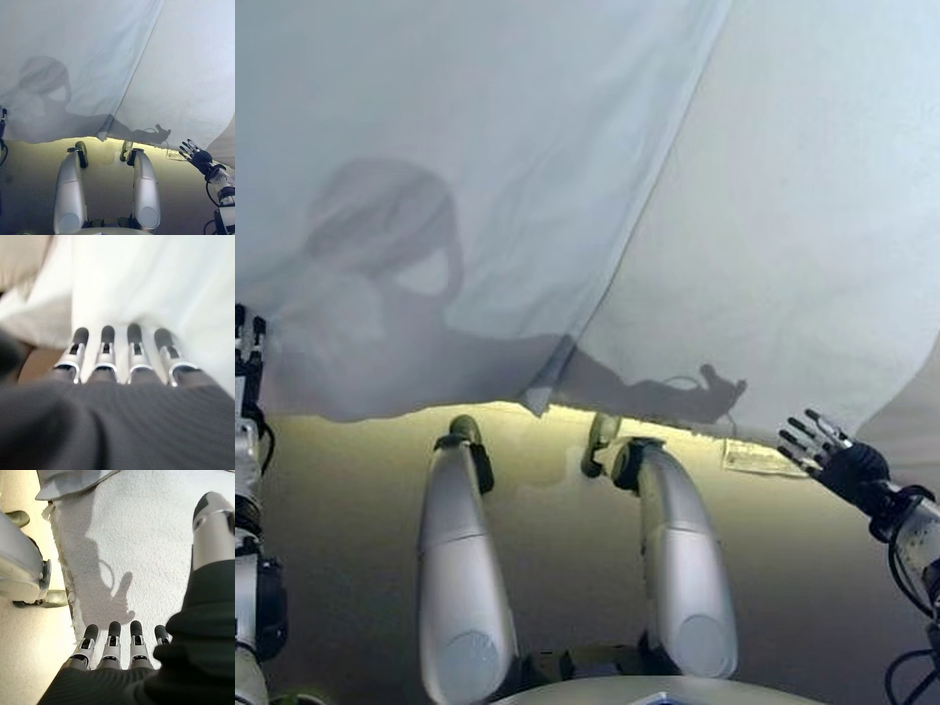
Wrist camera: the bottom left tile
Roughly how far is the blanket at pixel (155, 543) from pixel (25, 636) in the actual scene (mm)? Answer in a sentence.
From the blanket at pixel (155, 543) to pixel (25, 636) it is 508 millimetres.

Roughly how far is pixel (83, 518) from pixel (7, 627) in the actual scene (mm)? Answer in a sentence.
From pixel (83, 518) to pixel (7, 627) it is 432 millimetres.

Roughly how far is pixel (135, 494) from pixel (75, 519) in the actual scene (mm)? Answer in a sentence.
From pixel (135, 494) to pixel (75, 519) it is 143 millimetres.

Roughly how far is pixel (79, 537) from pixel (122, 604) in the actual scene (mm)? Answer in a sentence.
From pixel (79, 537) to pixel (122, 604) it is 178 millimetres.

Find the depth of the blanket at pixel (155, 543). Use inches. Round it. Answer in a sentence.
The range from the camera to the blanket at pixel (155, 543) is 11 inches.

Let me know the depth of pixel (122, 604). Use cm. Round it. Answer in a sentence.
The camera sees pixel (122, 604) at a depth of 30 centimetres.

